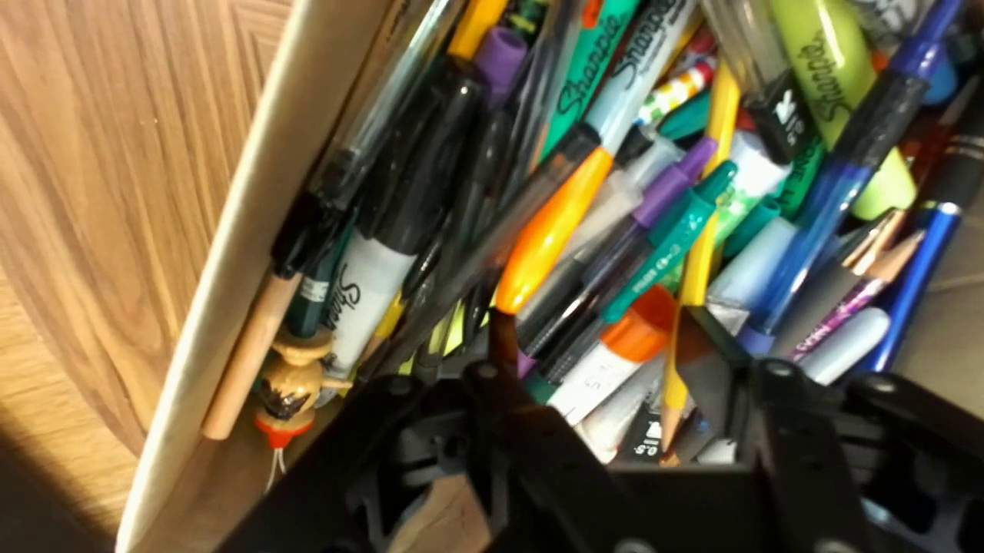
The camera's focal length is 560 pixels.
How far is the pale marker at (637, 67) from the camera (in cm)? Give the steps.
True span ≈ 1.1 cm
Edge pixels: (621, 59), (657, 79)
Span in pixels = √((657 - 621)² + (79 - 59)²) = 41 px
Depth = focal length · true span / span in pixels = 560 · 1.1 / 41 = 15.0 cm
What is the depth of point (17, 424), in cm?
138.8
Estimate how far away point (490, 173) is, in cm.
13.8
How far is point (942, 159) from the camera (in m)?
0.17
